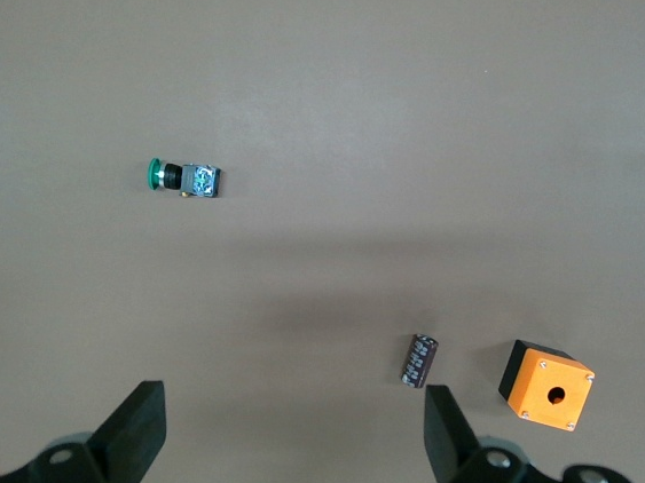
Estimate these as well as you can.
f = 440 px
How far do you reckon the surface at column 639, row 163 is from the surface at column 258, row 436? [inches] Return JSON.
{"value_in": 23.6}
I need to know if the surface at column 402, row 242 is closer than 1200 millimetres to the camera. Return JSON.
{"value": true}
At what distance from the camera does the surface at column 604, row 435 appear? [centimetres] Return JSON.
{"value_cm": 59.3}
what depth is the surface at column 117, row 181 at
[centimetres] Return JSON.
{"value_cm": 54.3}
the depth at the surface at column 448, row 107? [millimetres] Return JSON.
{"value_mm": 527}
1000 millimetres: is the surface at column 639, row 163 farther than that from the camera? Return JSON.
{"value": false}
